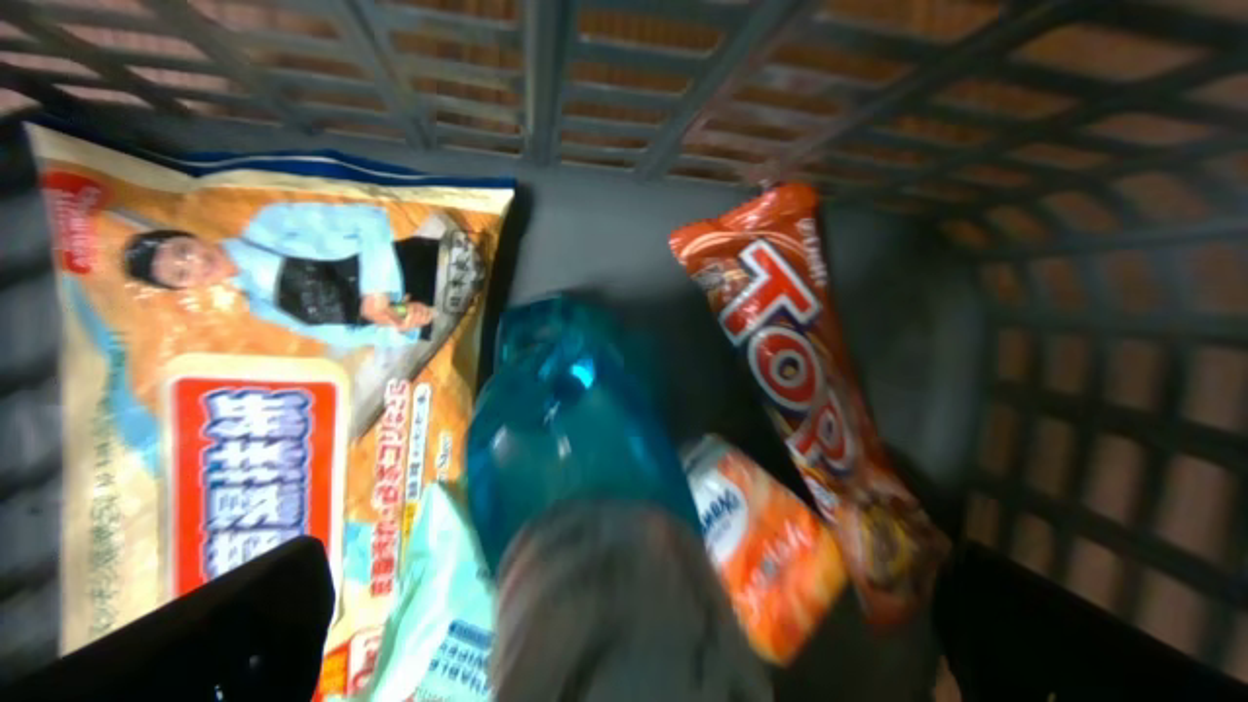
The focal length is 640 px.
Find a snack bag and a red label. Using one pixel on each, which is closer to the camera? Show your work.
Snack bag: pixel (747, 252), depth ≈ 21.9 cm
Red label: pixel (75, 195), depth ≈ 17.1 cm
Depths: 17.1 < 21.9
Answer: red label
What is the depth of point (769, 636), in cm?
23.3
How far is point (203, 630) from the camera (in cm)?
7.3
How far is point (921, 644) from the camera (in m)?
0.260
